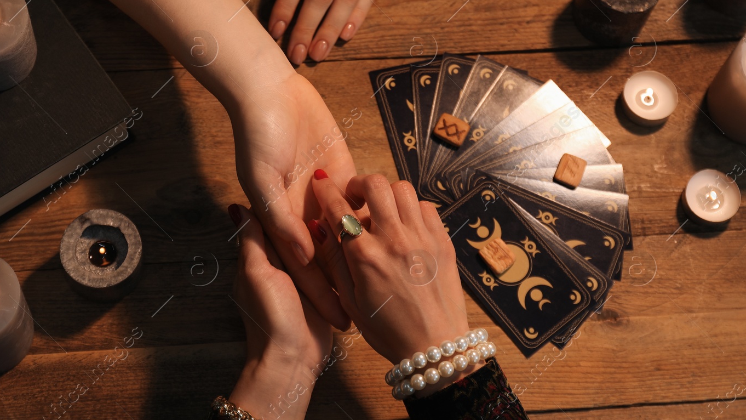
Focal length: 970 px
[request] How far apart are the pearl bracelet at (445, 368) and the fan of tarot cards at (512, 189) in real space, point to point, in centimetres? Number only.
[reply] 16.5
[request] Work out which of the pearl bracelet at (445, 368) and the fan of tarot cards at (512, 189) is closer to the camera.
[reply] pearl bracelet
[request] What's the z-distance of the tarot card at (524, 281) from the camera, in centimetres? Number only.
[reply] 68.8
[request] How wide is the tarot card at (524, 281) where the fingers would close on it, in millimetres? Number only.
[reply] 63
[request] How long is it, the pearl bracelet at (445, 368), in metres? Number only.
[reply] 0.069
